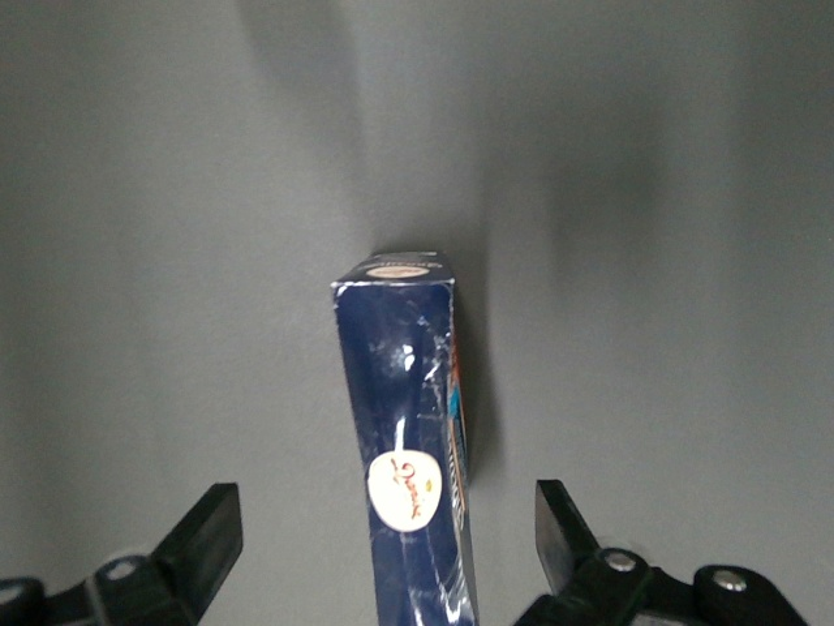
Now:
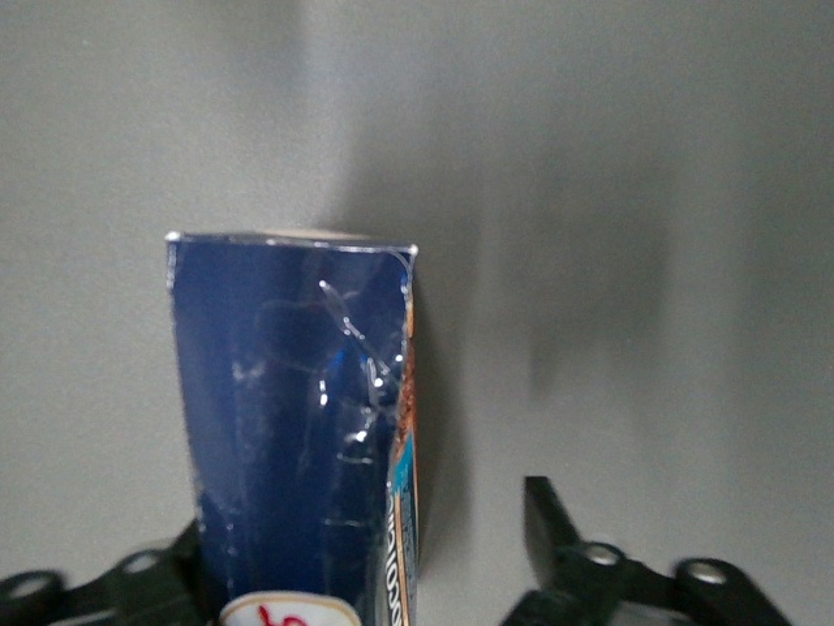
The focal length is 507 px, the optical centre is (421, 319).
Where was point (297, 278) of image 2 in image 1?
moved
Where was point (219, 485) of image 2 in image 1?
moved
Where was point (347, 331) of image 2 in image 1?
moved
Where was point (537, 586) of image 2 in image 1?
on the gripper
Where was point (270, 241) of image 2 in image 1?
moved
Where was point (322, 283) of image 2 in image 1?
moved
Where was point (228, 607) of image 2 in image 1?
on the gripper
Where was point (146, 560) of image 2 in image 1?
on the gripper
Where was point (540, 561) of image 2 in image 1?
on the gripper
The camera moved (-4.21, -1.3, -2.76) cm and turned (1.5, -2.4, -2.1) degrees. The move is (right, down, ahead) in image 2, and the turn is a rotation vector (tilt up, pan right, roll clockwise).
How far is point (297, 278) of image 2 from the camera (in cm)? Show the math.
In image 1: it moved, so can't triangulate
Estimated depth ~ 9.7 cm
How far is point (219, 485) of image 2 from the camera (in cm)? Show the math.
In image 1: it moved, so can't triangulate
Estimated depth ~ 10.4 cm
